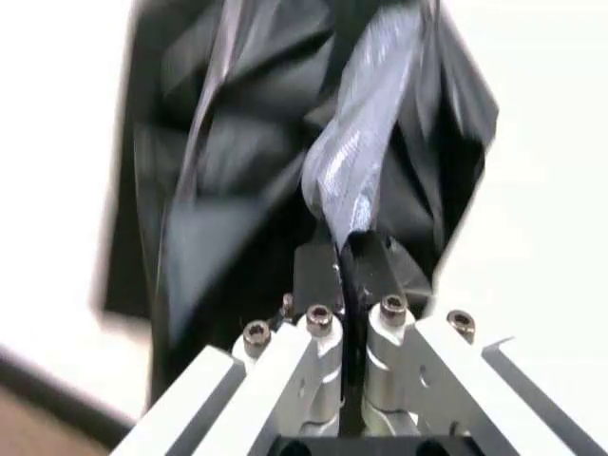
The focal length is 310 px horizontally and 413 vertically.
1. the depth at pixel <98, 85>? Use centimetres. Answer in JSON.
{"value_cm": 30.5}
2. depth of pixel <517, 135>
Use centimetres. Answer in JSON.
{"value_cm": 26.7}
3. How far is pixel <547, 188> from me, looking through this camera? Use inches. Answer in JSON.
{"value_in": 10.8}
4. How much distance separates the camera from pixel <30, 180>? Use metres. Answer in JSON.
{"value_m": 0.342}
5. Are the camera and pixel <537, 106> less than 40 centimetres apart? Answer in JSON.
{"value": true}
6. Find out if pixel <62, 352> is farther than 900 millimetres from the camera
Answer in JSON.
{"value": false}
